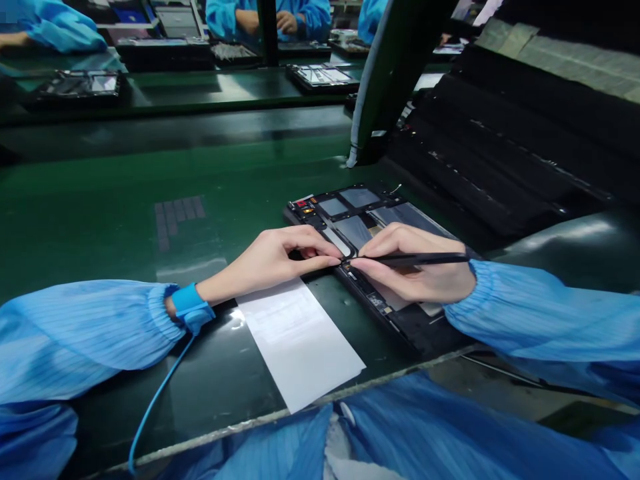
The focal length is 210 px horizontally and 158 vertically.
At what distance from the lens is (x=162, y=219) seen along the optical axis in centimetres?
26.0

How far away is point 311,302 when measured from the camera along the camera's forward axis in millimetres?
210

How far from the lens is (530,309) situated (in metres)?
0.163

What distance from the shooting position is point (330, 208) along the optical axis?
0.876 feet

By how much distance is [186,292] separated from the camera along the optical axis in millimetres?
162

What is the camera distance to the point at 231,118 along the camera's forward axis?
83.4cm

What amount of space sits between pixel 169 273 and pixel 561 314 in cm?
34.5

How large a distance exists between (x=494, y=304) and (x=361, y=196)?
0.659ft

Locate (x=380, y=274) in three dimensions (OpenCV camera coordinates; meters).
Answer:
(0.047, 0.035, 0.166)

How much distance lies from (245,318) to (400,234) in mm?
172

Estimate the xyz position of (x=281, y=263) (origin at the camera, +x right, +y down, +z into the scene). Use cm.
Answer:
(-3.4, 2.7, 17.9)

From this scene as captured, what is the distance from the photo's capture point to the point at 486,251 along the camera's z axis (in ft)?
0.949

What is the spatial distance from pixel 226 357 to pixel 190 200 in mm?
260

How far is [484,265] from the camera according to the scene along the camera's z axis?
19.4 cm

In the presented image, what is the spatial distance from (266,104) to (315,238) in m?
0.717

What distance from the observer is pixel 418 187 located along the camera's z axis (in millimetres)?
326

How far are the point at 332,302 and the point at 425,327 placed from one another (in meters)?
0.086

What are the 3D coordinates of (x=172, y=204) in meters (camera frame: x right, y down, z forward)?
(-0.209, -0.066, 0.277)
